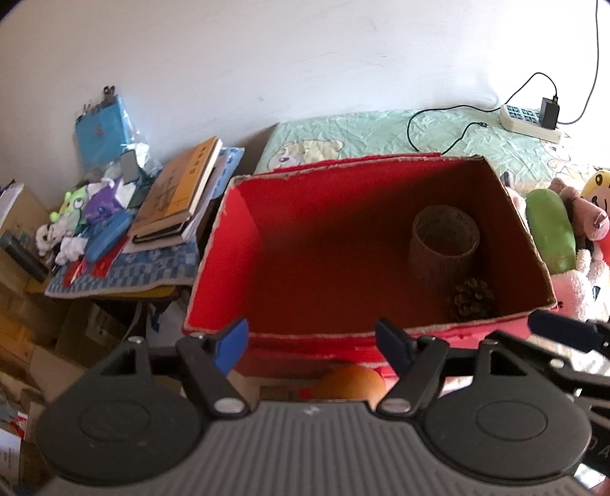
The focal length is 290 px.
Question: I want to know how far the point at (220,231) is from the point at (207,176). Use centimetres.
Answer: 33.6 centimetres

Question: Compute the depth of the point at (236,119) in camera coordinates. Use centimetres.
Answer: 67.7 centimetres

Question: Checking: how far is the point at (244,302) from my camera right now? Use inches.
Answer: 12.6 inches

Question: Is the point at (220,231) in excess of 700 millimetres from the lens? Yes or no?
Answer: No

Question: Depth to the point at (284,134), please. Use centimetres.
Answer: 63.0 centimetres

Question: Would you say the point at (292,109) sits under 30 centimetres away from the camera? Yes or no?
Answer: No

